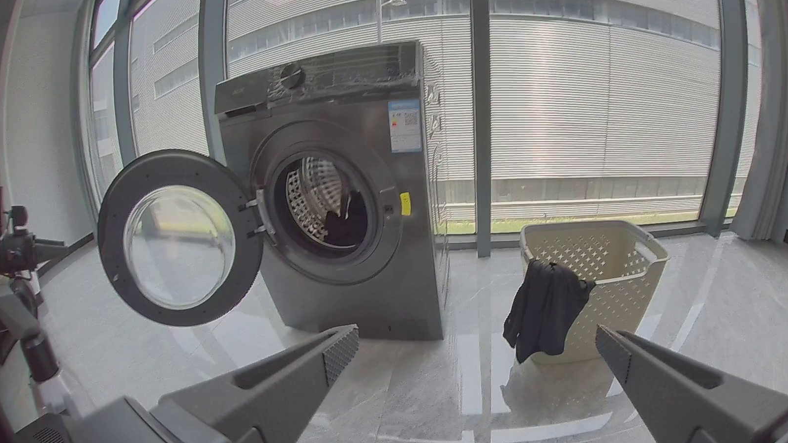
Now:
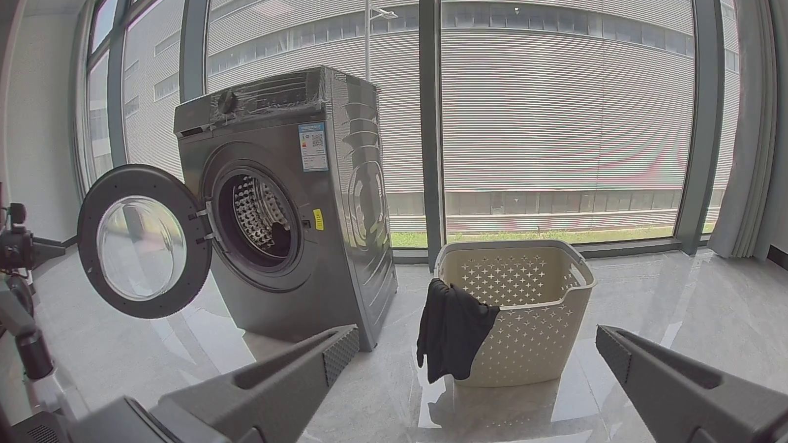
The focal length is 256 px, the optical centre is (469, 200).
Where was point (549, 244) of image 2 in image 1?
[614, 224]
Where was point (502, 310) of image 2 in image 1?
[597, 284]
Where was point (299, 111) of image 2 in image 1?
[391, 86]
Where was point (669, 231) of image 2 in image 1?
[694, 215]
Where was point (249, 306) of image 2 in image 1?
[298, 302]
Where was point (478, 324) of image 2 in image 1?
[577, 299]
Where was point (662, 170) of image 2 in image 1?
[690, 157]
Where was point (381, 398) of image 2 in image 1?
[463, 385]
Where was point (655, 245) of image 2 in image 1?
[680, 228]
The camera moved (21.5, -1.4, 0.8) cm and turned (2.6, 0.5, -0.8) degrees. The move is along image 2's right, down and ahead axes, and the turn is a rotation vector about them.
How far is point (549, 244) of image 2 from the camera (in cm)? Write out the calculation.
Match in image 1: (614, 224)
Lens distortion: too large to triangulate
Depth by eye ~ 74.9 cm
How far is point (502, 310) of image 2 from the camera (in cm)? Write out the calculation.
Match in image 1: (597, 284)
Lens distortion: too large to triangulate
Depth by eye ~ 51.7 cm
